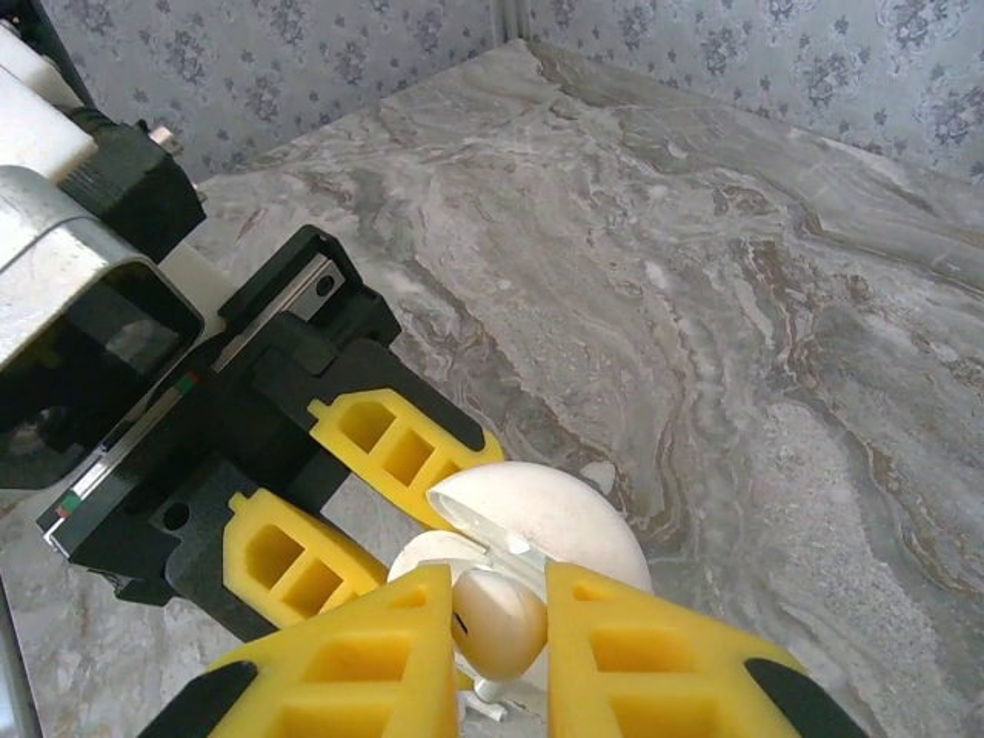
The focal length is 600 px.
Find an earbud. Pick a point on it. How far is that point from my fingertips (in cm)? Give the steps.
Where the fingertips would meet: at (501, 596), depth ≈ 9.4 cm
Earbud: at (497, 618), depth ≈ 9.2 cm
Forward = object depth - fingertip depth = 9.2 - 9.4 = -0.2 cm
Right of the fingertips ≈ -0.1 cm
Down from the fingertips ≈ 0.3 cm
Total distance = √(forward² + right² + down²) = √((-0.2)² + (-0.1)² + 0.3²) = 0.4 cm
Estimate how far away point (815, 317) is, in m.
0.402
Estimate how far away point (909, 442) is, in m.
0.333
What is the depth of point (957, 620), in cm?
27.1
